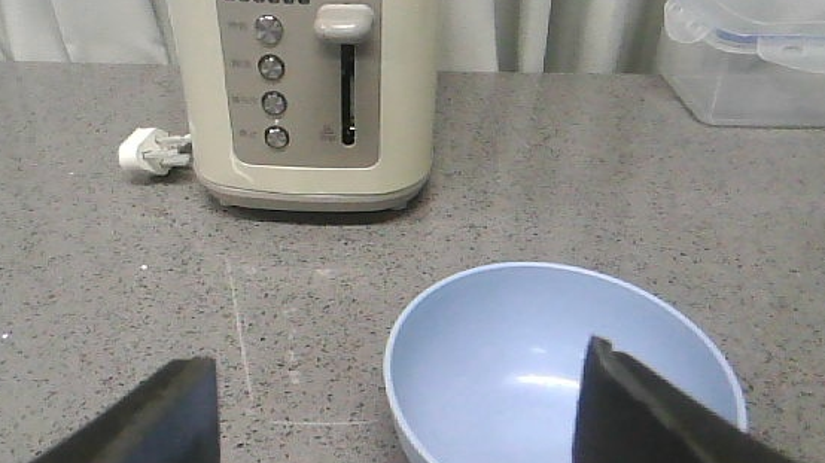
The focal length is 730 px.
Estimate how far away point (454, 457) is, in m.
0.30
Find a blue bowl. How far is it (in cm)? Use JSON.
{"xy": [486, 350], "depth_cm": 33.7}
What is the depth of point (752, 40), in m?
0.53
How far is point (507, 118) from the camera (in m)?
0.58
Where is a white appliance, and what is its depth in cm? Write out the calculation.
Position in the image: (307, 11)
Edges: (179, 59), (435, 59)
Span in pixels = 435 - 179 = 256 px
Real span ~ 13.9 cm
Depth = focal length * real span / span in pixels = 730 * 13.9 / 256 = 39.6 cm
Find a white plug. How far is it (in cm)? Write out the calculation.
Position in the image: (151, 152)
Edges: (154, 128), (154, 174)
Span in pixels = 174 - 128 = 46 px
Real span ~ 3.0 cm
Depth = focal length * real span / span in pixels = 730 * 3.0 / 46 = 47.6 cm
